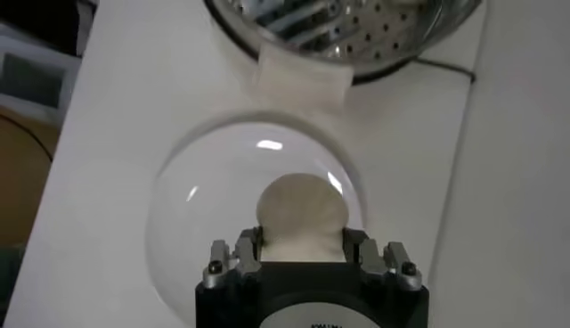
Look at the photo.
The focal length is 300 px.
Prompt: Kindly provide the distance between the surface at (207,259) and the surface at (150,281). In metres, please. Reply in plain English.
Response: The surface at (150,281) lies at a distance from the surface at (207,259) of about 0.079 meters.

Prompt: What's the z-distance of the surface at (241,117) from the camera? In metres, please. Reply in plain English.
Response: The range from the camera to the surface at (241,117) is 0.443 meters.

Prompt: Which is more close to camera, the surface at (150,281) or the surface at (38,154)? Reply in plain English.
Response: Comparing the surface at (150,281) and the surface at (38,154), the smaller distance from the camera belongs to the surface at (150,281).

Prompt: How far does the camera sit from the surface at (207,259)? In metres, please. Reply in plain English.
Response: The surface at (207,259) has a depth from the camera of 0.428 meters.

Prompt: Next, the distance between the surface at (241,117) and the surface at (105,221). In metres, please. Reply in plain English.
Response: Going straight from the surface at (241,117) to the surface at (105,221) covers 0.244 meters.

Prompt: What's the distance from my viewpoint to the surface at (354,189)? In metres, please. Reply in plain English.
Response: Measured from the camera, the surface at (354,189) is 0.444 meters away.

